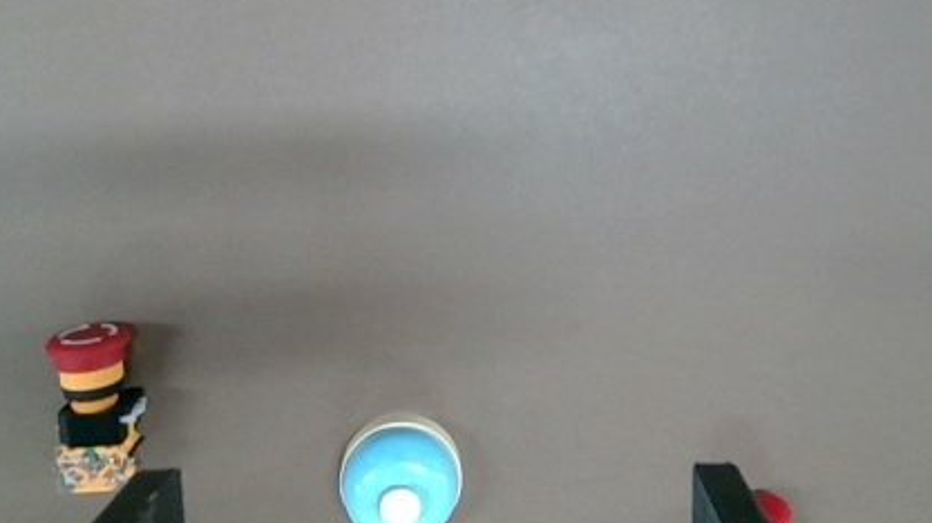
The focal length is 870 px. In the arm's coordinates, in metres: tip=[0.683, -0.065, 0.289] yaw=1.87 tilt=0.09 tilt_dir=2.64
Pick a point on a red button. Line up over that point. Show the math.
Red button: at (90, 347)
Going straight down, the gripper lands at: (431, 253)
Gap right in the picture ≈ -0.164 m
Gap up in the picture ≈ -0.037 m
Picture right, in the arm's axes = (cos(yaw), sin(yaw)) = (cos(1.87), sin(1.87)) = (-0.295, 0.956)
Picture up, in the arm's axes = (-sin(yaw), cos(yaw)) = (-0.956, -0.295)
Move = gap right * picture right + gap up * picture up = -0.164 * (-0.295, 0.956) + (-0.037) * (-0.956, -0.295) = (0.084, -0.146) m
Goal = tip + move = (0.683, -0.065) + (0.084, -0.146) = (0.767, -0.211) m
Distance to move = sqrt(0.084^2 + (-0.146)^2) = 0.168 m
Already lined up (within 0.02 m)? 0.168 >= 0.02, so no
